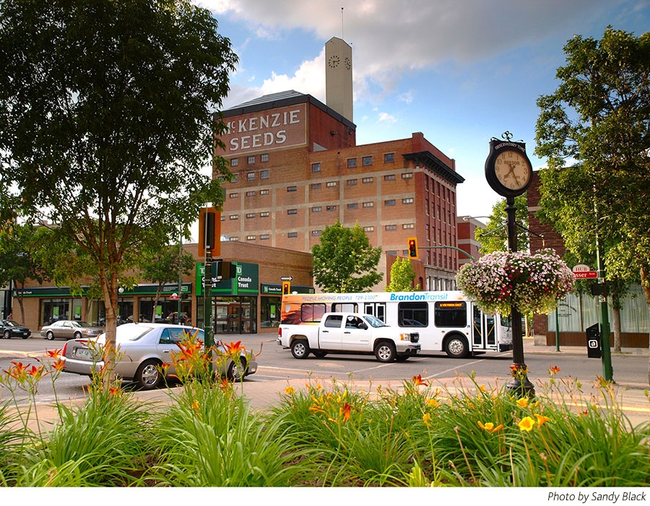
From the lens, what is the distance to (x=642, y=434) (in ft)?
12.3

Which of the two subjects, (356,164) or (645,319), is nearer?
(645,319)

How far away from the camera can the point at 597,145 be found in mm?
11797

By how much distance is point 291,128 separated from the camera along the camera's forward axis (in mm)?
70062

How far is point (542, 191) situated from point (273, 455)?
11290mm

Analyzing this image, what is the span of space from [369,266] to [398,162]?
18.1m

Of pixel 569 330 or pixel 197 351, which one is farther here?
pixel 569 330

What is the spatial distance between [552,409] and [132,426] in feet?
12.2

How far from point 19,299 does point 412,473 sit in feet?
173

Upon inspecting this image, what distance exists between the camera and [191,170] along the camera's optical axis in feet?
30.0

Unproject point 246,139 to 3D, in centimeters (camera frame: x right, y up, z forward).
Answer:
(-1058, 1531, 7262)

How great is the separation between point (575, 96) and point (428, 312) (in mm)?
12868

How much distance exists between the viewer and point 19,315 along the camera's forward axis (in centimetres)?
5256

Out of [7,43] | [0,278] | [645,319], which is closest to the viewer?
[7,43]

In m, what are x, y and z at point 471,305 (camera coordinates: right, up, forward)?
(6.12, -2.21, 22.52)

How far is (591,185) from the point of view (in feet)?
38.8

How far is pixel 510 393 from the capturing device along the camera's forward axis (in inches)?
233

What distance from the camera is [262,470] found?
11.5ft

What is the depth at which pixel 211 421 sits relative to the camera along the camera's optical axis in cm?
456

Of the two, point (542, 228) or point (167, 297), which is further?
point (167, 297)

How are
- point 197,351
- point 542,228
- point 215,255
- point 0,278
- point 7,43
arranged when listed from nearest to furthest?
point 197,351
point 7,43
point 215,255
point 542,228
point 0,278

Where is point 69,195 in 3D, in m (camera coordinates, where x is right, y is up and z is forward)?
(-3.95, 0.88, 8.33)

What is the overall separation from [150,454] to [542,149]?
37.2 ft
